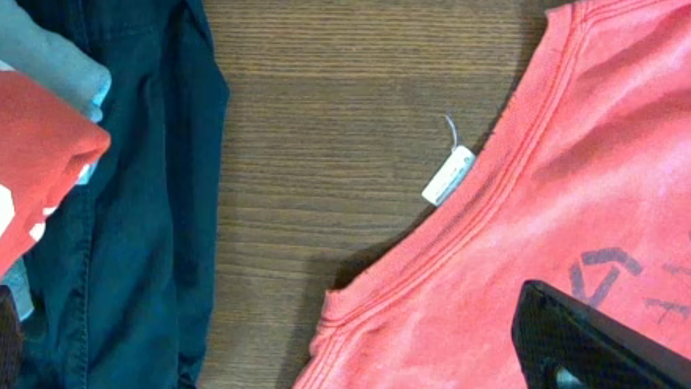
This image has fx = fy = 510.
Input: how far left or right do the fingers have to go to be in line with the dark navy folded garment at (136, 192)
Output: 6.2 cm left
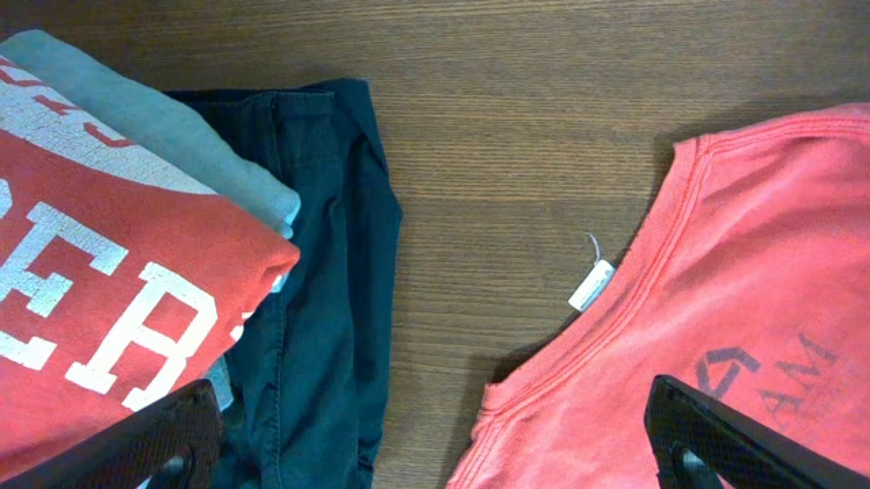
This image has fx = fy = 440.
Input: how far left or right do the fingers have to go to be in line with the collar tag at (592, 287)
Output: 9.3 cm right
